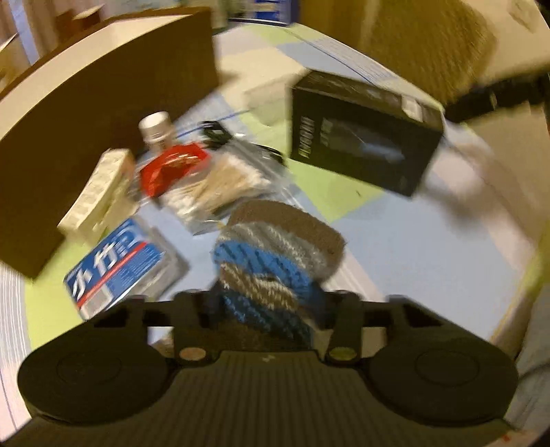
(1) Give me the direct distance from the long brown box at 103,113 to the striped knit roll at 275,254. Round it.
Solution: approximately 8 inches
(2) camera to the striped knit roll at 275,254 distance pls
Round it.
Solution: approximately 5 inches
(3) Does the long brown box at 103,113 lie beyond 10 inches of the camera? (yes/no)
Solution: no
(4) Need depth of pixel 356,91 from the camera. Round it.
Solution: approximately 7 inches
(5) I'd like the distance from the camera to pixel 373,24. Round it.
Solution: approximately 27 inches
